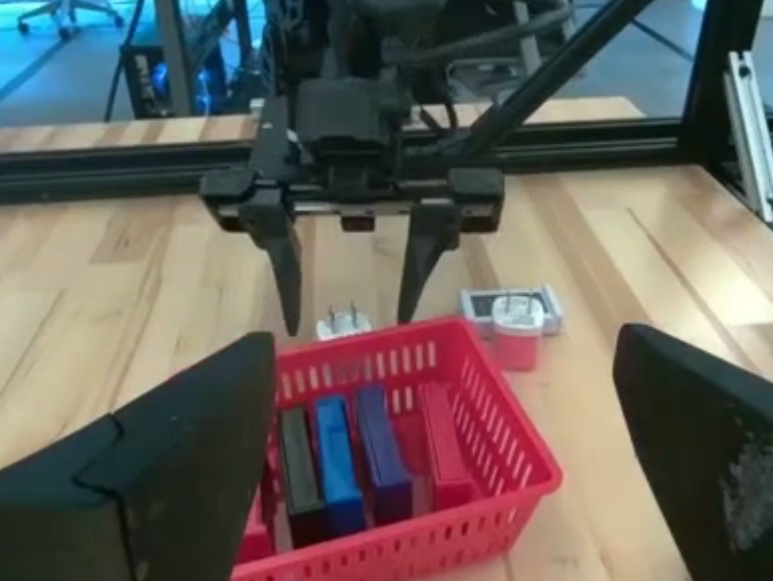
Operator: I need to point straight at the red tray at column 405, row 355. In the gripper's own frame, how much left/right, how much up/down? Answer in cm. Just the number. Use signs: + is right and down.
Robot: (-0.5, 11.9)
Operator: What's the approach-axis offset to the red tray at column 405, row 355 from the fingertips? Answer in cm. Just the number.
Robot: 20.3
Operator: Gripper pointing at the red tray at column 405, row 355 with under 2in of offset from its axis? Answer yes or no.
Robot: No.
